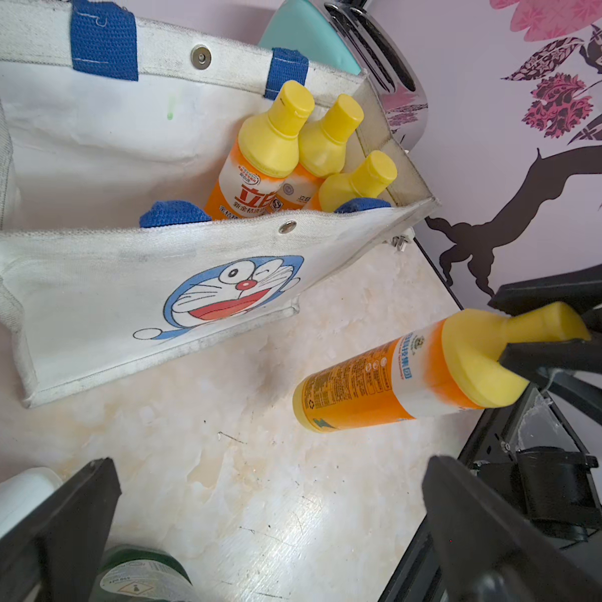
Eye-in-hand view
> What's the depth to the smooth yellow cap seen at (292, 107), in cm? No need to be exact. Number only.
24
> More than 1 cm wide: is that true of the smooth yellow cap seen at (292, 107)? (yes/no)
Yes
